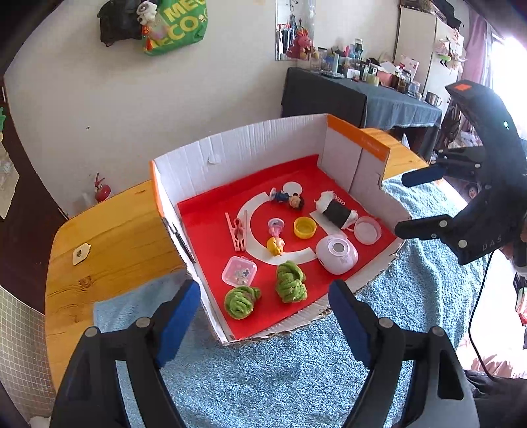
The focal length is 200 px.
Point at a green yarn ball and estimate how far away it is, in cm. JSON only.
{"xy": [291, 290], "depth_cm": 18.8}
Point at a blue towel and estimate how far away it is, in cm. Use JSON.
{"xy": [304, 378], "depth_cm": 16.2}
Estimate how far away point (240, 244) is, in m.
0.25
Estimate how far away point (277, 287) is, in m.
0.20
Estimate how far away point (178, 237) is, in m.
0.18
